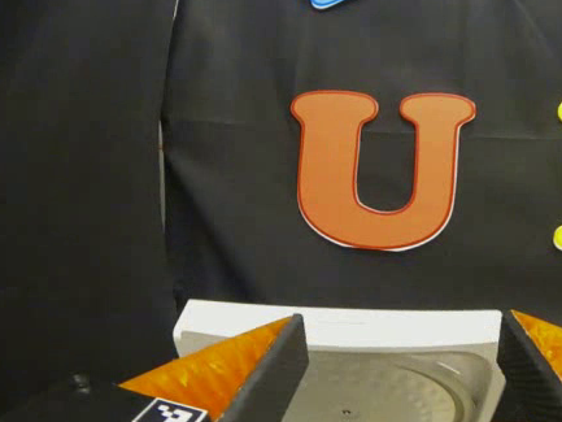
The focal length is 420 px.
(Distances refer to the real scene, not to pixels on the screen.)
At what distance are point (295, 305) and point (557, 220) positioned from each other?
0.48 meters

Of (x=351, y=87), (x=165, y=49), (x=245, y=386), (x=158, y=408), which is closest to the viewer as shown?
(x=158, y=408)

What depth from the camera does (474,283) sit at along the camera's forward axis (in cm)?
62.2

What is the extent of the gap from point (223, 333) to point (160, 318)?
0.60 meters

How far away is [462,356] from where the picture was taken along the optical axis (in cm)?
22.7

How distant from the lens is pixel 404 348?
0.730 ft

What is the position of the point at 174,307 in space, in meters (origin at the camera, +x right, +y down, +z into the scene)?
(-0.226, 0.221, 0.806)

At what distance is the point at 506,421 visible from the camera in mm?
601

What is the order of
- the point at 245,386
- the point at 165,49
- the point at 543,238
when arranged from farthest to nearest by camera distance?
the point at 165,49, the point at 543,238, the point at 245,386

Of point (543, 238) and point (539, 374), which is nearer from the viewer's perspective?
point (539, 374)

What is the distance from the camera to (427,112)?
62.4 cm

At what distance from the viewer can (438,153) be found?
0.62 m

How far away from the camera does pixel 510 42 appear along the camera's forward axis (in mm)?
550

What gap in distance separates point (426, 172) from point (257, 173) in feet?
0.97

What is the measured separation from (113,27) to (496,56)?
2.273 ft

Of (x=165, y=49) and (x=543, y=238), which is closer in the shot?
(x=543, y=238)

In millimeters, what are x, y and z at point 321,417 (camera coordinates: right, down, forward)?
(14, 176, 276)

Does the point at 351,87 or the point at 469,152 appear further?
the point at 351,87

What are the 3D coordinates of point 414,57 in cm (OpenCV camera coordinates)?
(21.7, -29.3, 62.5)

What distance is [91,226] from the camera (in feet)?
2.25

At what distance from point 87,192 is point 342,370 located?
0.59 metres

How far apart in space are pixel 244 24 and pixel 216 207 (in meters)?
0.40

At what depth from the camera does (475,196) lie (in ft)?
1.99
